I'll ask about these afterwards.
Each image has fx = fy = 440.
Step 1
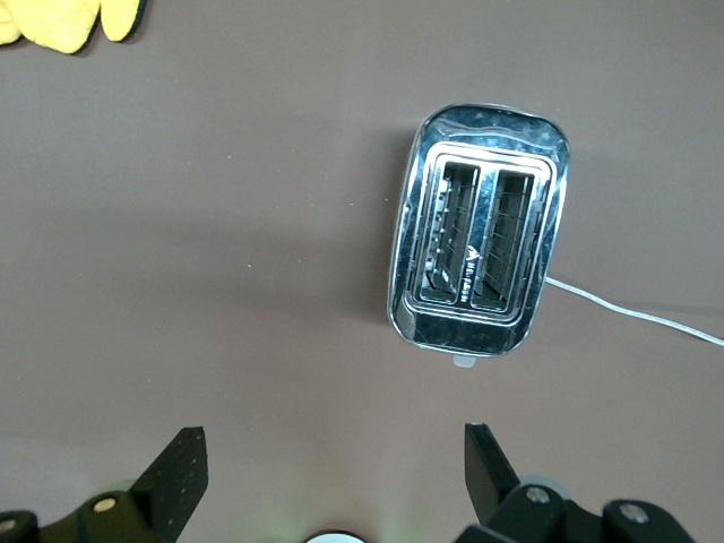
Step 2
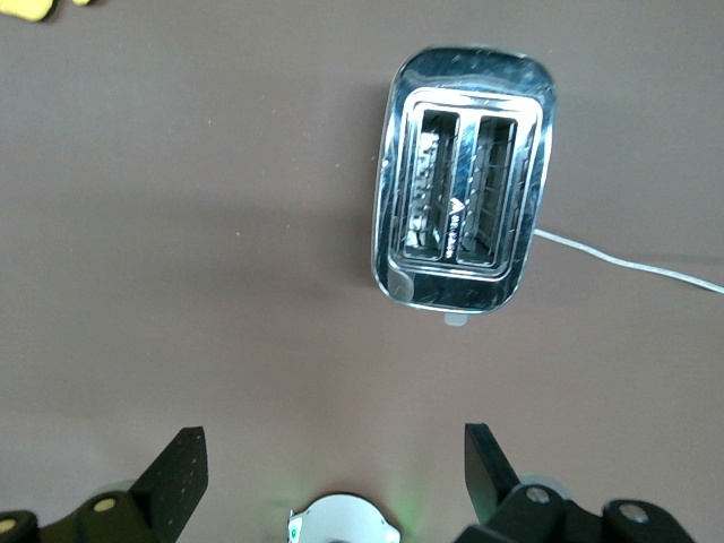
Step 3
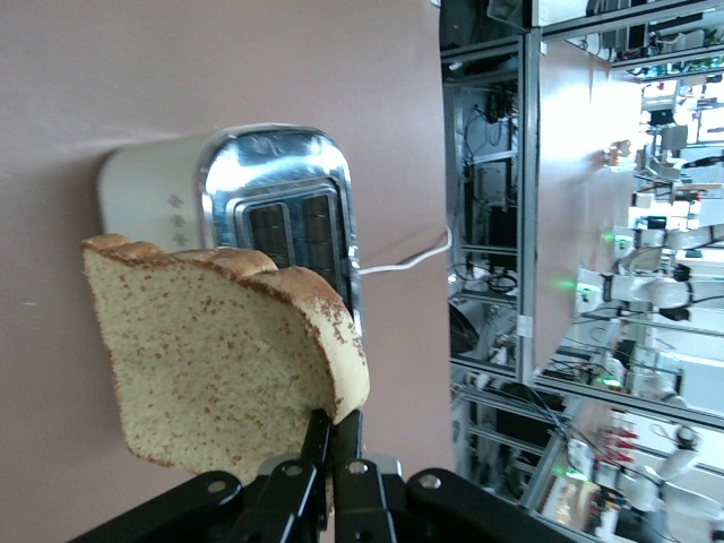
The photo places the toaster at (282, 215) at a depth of 13 inches.
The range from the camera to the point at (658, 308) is 78 inches.
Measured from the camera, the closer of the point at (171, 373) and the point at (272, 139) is the point at (171, 373).
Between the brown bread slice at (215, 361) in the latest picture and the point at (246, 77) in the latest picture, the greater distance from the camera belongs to the point at (246, 77) in the latest picture.
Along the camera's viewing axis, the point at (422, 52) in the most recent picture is 31 inches out.
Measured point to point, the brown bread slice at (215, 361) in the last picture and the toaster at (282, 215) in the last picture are 7 inches apart.
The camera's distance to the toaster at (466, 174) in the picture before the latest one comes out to 16 inches.
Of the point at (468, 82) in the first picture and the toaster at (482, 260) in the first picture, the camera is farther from the point at (468, 82) in the first picture.
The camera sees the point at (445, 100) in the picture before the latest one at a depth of 15 inches.
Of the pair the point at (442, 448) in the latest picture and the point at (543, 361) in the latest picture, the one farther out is the point at (543, 361) in the latest picture.
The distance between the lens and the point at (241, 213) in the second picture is 24 inches.
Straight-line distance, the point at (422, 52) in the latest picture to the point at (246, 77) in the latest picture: 16 inches.
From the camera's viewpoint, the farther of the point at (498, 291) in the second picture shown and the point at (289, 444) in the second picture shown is the point at (289, 444) in the second picture shown.
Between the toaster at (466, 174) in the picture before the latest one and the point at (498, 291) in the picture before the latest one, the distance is 5 inches.
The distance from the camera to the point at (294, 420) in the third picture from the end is 27 inches.
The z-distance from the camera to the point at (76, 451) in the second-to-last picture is 29 inches.
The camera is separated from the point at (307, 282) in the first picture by 25 inches.
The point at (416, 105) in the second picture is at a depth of 16 inches.
